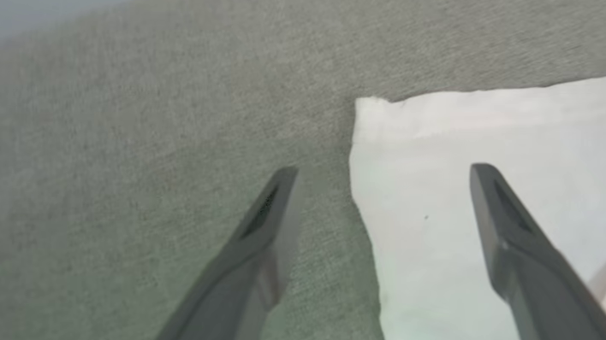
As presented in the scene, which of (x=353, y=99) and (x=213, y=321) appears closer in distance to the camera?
(x=213, y=321)

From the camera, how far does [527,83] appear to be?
199mm

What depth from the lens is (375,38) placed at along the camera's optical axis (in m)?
0.22

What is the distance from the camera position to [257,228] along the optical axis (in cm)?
9.2

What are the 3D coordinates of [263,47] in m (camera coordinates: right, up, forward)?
(-0.021, 0.066, 0.225)

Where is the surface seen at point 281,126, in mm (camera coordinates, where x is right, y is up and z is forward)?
(-10, 21, 209)

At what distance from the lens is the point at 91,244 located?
0.21 m

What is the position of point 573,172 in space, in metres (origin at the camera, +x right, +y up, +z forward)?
(0.127, -0.003, 0.181)

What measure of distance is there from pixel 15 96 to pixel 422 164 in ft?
0.67

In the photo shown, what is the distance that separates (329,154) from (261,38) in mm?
76

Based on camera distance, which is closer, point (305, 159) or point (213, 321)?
point (213, 321)

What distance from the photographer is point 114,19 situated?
0.24 m

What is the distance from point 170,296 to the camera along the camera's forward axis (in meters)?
0.20

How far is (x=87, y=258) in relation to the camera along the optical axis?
0.671 ft

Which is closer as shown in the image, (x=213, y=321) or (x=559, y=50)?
(x=213, y=321)

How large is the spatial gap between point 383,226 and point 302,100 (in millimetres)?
74

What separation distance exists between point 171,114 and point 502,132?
0.532 ft

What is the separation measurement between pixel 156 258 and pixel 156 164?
0.04m

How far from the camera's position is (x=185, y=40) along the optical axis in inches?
9.13

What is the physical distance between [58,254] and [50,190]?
3.0 cm

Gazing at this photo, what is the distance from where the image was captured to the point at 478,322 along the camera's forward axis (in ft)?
0.57
